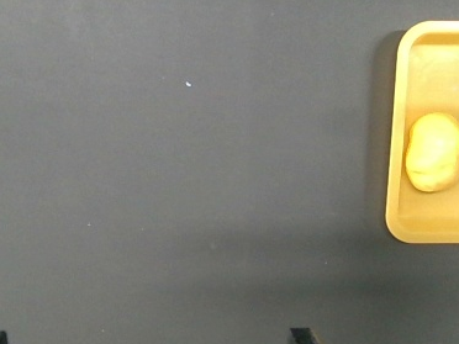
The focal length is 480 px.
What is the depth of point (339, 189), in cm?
60.2
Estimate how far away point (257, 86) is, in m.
0.580
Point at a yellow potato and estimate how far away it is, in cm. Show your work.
Pixel: (438, 137)
Endpoints: (436, 112), (436, 190)
Size in pixels = 190 - 112 = 78 px
Physical size ~ 9.1 cm
Depth = focal length * physical size / size in pixels = 480 * 9.1 / 78 = 56.0 cm
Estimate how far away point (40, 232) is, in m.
0.610
